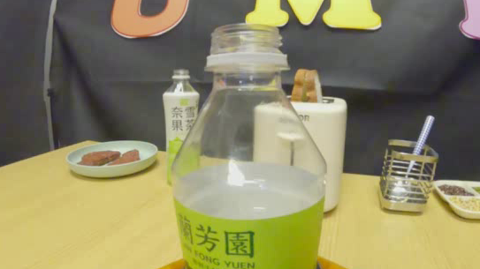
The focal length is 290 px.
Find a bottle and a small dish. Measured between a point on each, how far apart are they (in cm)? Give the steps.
Bottle: at (248, 176), depth: about 9.4 cm
Small dish: at (87, 169), depth: about 50.0 cm
Difference across the image: about 33.3 cm
Depth difference = 50.0 - 9.4 = 40.6 cm
Total distance = sqrt(difference across the image^2 + depth difference^2) = sqrt(33.3^2 + 40.6^2) = 52.5 cm
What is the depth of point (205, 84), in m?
0.708
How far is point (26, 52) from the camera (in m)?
0.733
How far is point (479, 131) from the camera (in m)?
0.526
